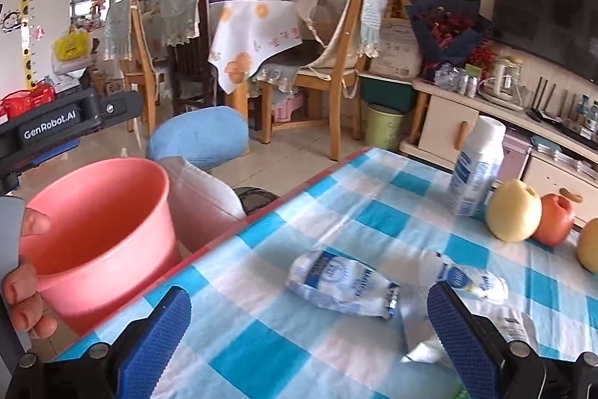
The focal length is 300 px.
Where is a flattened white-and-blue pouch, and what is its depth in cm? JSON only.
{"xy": [341, 280], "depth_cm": 24.2}
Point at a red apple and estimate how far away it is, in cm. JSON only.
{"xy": [553, 220], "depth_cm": 29.5}
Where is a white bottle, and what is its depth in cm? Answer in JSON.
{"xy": [476, 169], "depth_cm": 32.5}
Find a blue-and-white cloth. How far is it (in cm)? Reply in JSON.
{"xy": [264, 352], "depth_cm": 20.1}
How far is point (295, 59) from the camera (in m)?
1.346
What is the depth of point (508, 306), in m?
0.232
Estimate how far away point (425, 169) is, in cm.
47.6
